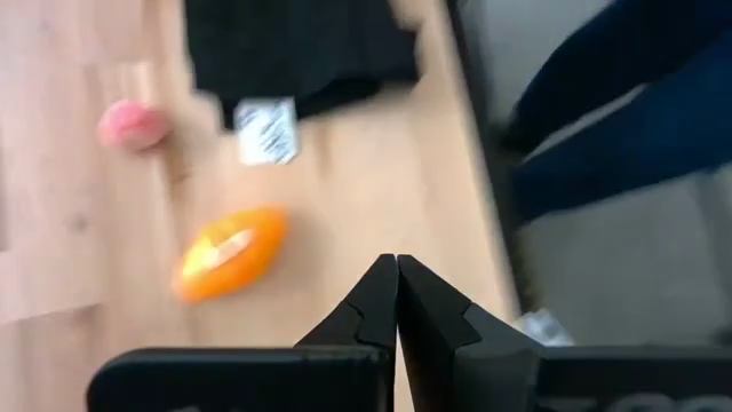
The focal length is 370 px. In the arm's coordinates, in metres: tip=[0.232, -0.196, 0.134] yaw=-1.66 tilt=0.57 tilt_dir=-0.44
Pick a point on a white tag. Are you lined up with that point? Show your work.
White tag: pixel (265, 119)
Going straight down, the gripper lands at: (335, 276)
Gap right in the image ≈ -0.052 m
Gap up in the image ≈ 0.106 m
Image right, in the arm's axes = (cos(yaw), sin(yaw)) = (cos(-1.66), sin(-1.66)) = (-0.089, -0.996)
Image up, in the arm's axes = (-sin(yaw), cos(yaw)) = (0.996, -0.089)
Move = gap right × image right + gap up × image up = -0.052 × (-0.089, -0.996) + 0.106 × (0.996, -0.089) = (0.110, 0.042) m
Goal = tip + move = (0.232, -0.196) + (0.110, 0.042) = (0.342, -0.154) m
Length of the move = √(0.110² + 0.042²) = 0.118 m
Lined up (within 0.02 m)? 0.118 ≥ 0.02, so no
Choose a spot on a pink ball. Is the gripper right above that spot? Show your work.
Pink ball: pixel (133, 126)
Going straight down, the gripper lands at: (335, 276)
Gap right in the image ≈ -0.125 m
Gap up in the image ≈ 0.085 m
Image right, in the arm's axes = (cos(yaw), sin(yaw)) = (cos(-1.66), sin(-1.66)) = (-0.089, -0.996)
Image up, in the arm's axes = (-sin(yaw), cos(yaw)) = (0.996, -0.089)
Move = gap right × image right + gap up × image up = -0.125 × (-0.089, -0.996) + 0.085 × (0.996, -0.089) = (0.096, 0.117) m
Goal = tip + move = (0.232, -0.196) + (0.096, 0.117) = (0.328, -0.079) m
Length of the move = √(0.096² + 0.117²) = 0.151 m
Lined up (within 0.02 m)? 0.151 ≥ 0.02, so no
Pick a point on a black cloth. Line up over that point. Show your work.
Black cloth: pixel (311, 50)
Going straight down, the gripper lands at: (335, 276)
Gap right in the image ≈ -0.022 m
Gap up in the image ≈ 0.161 m
Image right, in the arm's axes = (cos(yaw), sin(yaw)) = (cos(-1.66), sin(-1.66)) = (-0.089, -0.996)
Image up, in the arm's axes = (-sin(yaw), cos(yaw)) = (0.996, -0.089)
Move = gap right × image right + gap up × image up = -0.022 × (-0.089, -0.996) + 0.161 × (0.996, -0.089) = (0.162, 0.008) m
Goal = tip + move = (0.232, -0.196) + (0.162, 0.008) = (0.394, -0.188) m
Length of the move = √(0.162² + 0.008²) = 0.162 m
Lined up to begin with (within 0.02 m)? 0.162 ≥ 0.02, so no
